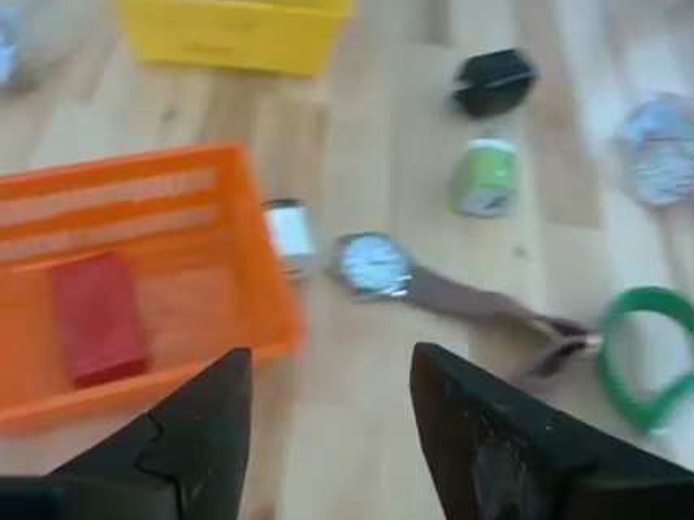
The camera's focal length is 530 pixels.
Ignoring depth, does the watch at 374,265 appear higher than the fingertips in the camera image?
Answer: yes
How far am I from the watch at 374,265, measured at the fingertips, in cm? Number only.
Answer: 18.5
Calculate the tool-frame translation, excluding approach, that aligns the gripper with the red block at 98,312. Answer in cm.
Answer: left by 10.2, down by 4.6
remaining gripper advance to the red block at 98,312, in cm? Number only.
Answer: 13.4
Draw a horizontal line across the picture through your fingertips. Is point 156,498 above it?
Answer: no
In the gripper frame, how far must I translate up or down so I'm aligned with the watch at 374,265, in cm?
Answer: down by 3.7
